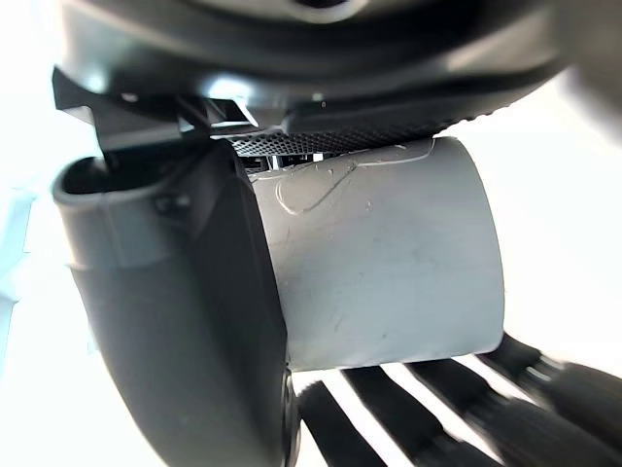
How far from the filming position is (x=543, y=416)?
0.074 metres

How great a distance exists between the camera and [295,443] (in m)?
0.081

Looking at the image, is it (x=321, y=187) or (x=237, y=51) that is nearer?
(x=237, y=51)

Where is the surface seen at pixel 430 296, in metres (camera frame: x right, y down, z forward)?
(0.031, 0.016, 0.079)

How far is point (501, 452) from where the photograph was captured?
74 mm

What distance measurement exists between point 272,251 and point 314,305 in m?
0.019

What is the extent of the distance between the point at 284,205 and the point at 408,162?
0.122ft

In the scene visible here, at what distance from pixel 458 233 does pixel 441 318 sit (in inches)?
0.92

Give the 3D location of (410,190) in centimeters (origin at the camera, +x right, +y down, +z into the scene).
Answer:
(2.6, -1.3, 8.1)

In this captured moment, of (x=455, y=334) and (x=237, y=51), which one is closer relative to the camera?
(x=237, y=51)

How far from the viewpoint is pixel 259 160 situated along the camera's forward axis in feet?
0.358

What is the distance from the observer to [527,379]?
81 millimetres

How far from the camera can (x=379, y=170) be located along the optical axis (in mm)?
83

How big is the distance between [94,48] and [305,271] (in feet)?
0.197

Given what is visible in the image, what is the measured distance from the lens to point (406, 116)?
2.24 inches

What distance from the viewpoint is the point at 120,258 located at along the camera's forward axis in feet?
0.140

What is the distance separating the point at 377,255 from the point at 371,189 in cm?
1.9

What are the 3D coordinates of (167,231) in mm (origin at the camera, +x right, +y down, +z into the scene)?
(-22, -1, 43)

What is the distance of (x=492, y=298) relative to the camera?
7.8 cm

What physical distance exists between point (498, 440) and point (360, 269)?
57 millimetres
